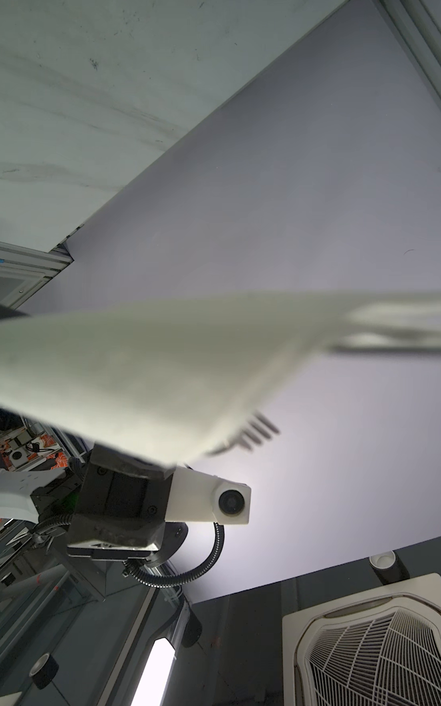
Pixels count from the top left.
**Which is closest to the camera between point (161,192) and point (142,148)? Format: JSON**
{"answer": "point (142,148)"}

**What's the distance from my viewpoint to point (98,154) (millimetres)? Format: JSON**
{"answer_mm": 428}

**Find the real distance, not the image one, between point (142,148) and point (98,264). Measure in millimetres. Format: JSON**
{"answer_mm": 268}

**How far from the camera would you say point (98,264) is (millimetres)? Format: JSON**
{"answer_mm": 641}

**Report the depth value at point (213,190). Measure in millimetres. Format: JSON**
{"answer_mm": 564}

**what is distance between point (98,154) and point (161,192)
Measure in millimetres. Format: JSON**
{"answer_mm": 169}

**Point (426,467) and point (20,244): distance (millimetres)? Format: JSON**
{"answer_mm": 874}

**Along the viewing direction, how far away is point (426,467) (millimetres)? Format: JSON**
{"answer_mm": 560}

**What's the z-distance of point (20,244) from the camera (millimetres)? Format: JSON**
{"answer_mm": 509}

